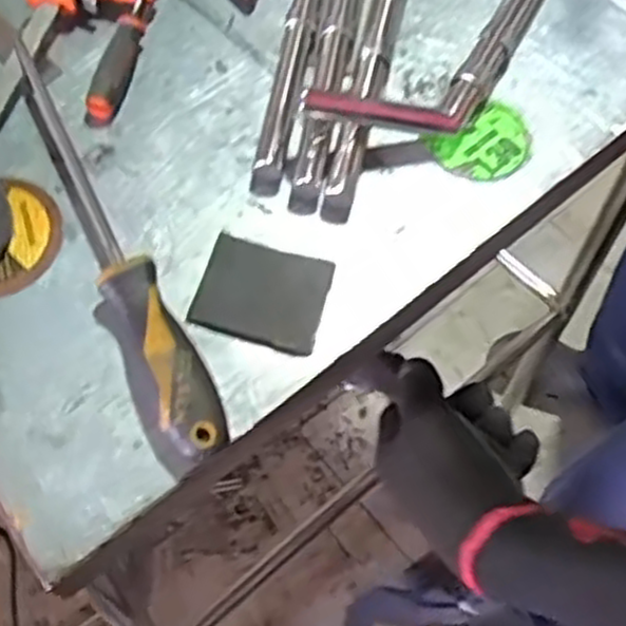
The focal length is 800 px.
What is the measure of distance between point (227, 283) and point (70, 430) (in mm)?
115

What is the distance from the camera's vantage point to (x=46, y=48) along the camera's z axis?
0.518 m

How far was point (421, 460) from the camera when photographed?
52.1 cm

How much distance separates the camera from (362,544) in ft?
4.210

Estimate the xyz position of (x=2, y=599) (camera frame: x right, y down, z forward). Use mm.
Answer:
(-453, 412, 1191)

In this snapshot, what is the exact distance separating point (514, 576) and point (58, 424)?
262 millimetres

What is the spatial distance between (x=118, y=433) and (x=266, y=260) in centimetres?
12.6

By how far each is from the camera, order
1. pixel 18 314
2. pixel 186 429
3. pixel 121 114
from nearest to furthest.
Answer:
pixel 186 429 → pixel 18 314 → pixel 121 114

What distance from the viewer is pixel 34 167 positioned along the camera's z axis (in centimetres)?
48.9

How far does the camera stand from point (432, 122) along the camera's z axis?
1.581 feet

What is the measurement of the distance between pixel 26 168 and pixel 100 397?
0.164 m

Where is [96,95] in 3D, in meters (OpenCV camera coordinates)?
(-0.137, -0.137, 0.486)

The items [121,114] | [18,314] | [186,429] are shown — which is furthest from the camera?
[121,114]

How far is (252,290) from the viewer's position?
0.452 m

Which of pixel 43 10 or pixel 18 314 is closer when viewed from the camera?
pixel 18 314

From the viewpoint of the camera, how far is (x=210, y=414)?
1.313ft

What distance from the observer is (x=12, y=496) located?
0.398m

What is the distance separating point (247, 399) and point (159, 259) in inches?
3.91

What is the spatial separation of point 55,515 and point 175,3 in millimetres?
358

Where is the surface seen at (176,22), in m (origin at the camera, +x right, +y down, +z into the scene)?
(-0.096, -0.206, 0.544)

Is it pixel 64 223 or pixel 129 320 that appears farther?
pixel 64 223

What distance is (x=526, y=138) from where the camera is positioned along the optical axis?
1.660 feet

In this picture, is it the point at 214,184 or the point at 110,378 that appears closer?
the point at 110,378
